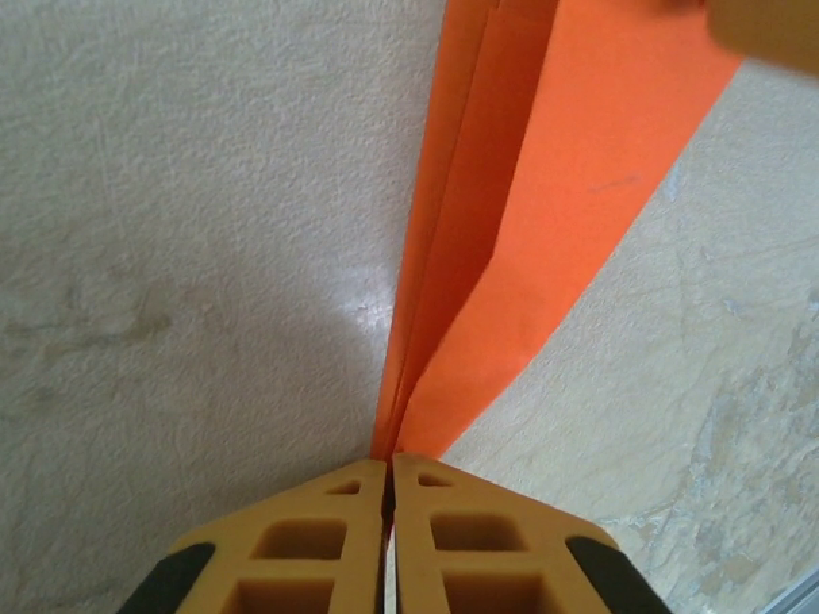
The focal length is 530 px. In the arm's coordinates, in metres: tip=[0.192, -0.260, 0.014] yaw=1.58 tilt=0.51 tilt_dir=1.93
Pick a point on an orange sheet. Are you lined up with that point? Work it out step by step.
Orange sheet: pixel (634, 76)
Spot straight below the gripper: (383, 475)
Offset right in the picture ≈ 0.043 m
Offset up in the picture ≈ 0.069 m
Picture right, in the arm's axes = (cos(yaw), sin(yaw)) = (cos(1.58), sin(1.58)) = (-0.009, 1.000)
Picture up, in the arm's axes = (-sin(yaw), cos(yaw)) = (-1.000, -0.009)
Move = offset right · picture right + offset up · picture up = 0.043 · (-0.009, 1.000) + 0.069 · (-1.000, -0.009) = (-0.069, 0.042) m
New position = tip + move = (0.192, -0.260) + (-0.069, 0.042) = (0.123, -0.218) m
Distance to move = √((-0.069)² + 0.042²) = 0.081 m
Lined up (within 0.02 m)? 0.081 ≥ 0.02, so no
